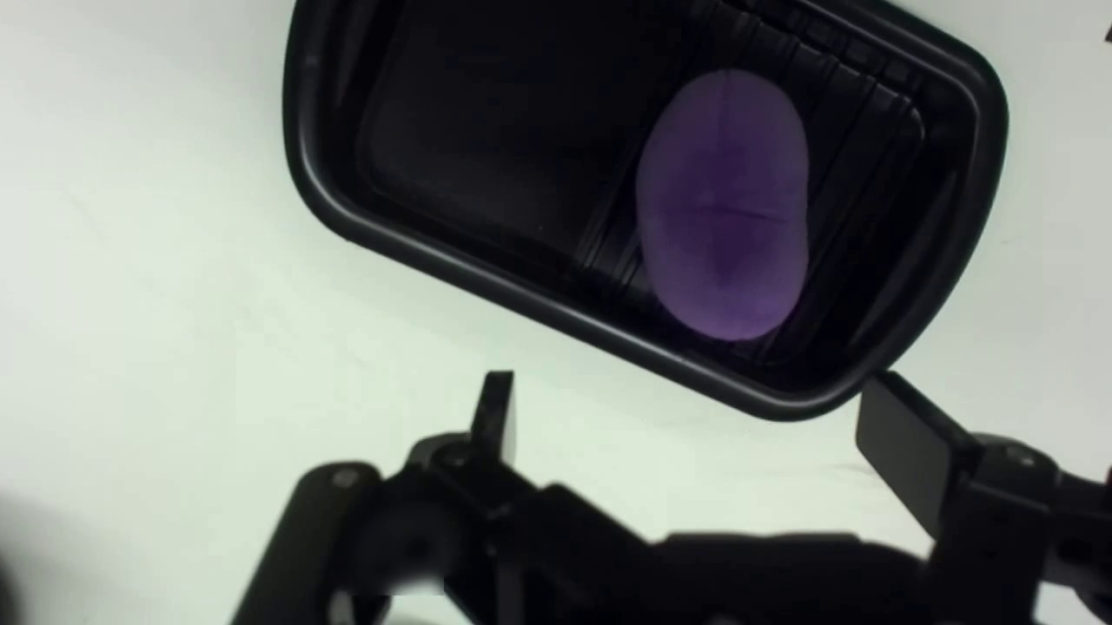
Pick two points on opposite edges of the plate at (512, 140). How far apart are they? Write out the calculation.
Physical span ≈ 24.6 cm
Edge pixels: (312, 210), (989, 210)
Span in pixels = 989 - 312 = 677 px
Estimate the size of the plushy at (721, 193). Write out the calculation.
Physical span ≈ 8.6 cm
Edge pixels: (721, 70), (721, 339)
Span in pixels = 339 - 70 = 269 px
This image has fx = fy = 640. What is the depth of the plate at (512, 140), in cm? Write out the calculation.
Distance from the camera = focal length × physical span / span in pixels = 640 × 24.6 / 677 = 23.3 cm
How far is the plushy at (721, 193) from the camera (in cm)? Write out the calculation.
Distance from the camera = focal length × physical span / span in pixels = 640 × 8.6 / 269 = 20.5 cm
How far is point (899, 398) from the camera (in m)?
0.140
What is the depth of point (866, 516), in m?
0.298
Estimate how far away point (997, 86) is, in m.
0.222
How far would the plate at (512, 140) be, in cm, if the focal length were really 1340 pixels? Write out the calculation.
Distance from the camera = focal length × physical span / span in pixels = 1340 × 24.6 / 677 = 48.7 cm
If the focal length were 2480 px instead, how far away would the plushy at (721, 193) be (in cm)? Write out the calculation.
Distance from the camera = focal length × physical span / span in pixels = 2480 × 8.6 / 269 = 79.3 cm
